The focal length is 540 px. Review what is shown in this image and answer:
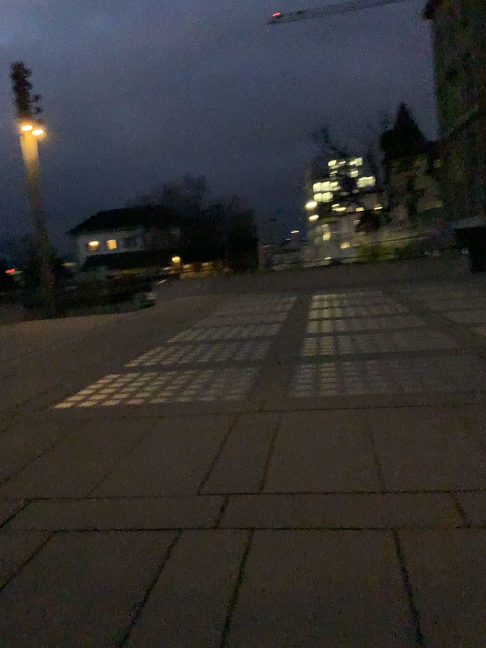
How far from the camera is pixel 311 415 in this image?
15.5 ft

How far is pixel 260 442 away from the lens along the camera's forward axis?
4.15m

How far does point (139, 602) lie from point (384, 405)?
10.0 ft

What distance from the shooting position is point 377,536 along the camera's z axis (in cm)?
270

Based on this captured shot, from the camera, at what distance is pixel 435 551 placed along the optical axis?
2527 millimetres

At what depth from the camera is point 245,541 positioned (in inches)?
109

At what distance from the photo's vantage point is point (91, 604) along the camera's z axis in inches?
92.7

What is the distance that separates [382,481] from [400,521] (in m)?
0.49

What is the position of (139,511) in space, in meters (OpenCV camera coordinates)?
(-0.61, 1.15, 3.19)

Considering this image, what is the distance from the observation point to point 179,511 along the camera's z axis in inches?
124

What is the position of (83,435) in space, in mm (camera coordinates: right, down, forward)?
(-1376, 1029, 4691)

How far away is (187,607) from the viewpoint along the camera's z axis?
228 centimetres

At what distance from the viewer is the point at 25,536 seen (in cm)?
300

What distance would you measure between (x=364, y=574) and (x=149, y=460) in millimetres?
2001

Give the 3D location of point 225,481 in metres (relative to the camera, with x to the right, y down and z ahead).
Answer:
(-0.11, 1.07, 3.52)

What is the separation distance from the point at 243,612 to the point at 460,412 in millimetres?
2881
